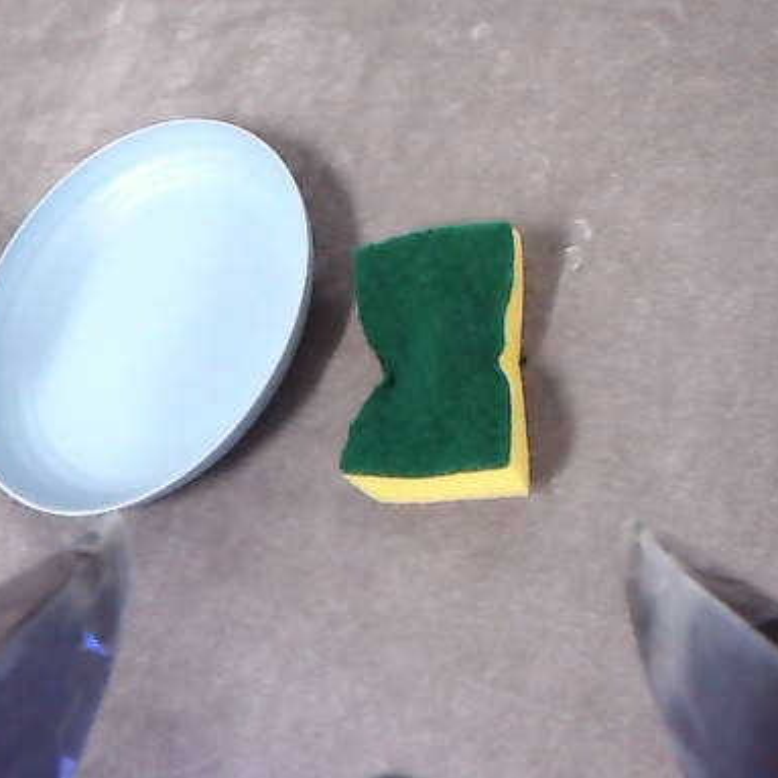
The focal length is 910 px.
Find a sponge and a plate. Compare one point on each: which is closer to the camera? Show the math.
Sponge: pixel (443, 362), depth ≈ 33.4 cm
Plate: pixel (137, 342), depth ≈ 44.7 cm
Depths: 33.4 < 44.7
Closer to the camera: sponge
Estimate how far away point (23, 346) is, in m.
0.478
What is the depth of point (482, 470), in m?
0.312
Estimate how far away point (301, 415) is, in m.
0.395
